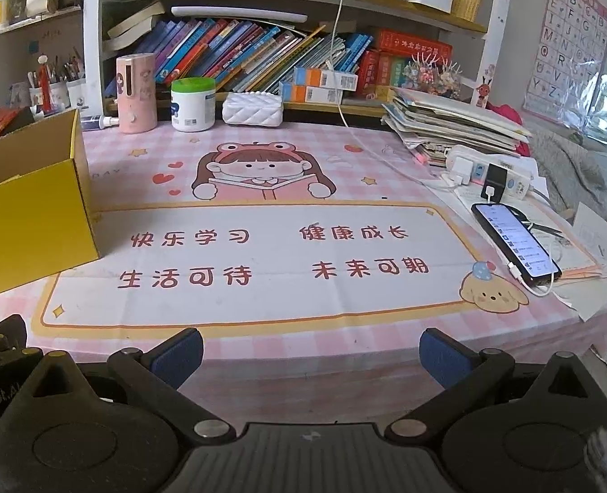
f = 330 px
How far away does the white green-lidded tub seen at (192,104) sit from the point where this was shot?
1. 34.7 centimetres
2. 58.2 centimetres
2. 58.2 centimetres
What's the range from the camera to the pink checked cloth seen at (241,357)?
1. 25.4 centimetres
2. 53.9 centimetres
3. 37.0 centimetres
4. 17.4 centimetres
1. 25.4 centimetres
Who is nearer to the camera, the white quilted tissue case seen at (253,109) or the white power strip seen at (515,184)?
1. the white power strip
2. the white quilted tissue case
1. the white power strip
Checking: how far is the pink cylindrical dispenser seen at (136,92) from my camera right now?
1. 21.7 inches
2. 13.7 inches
1. 21.7 inches
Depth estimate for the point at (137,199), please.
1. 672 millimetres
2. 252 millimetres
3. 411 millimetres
3. 411 millimetres
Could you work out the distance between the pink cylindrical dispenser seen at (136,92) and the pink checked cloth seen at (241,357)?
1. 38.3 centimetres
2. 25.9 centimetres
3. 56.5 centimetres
3. 56.5 centimetres
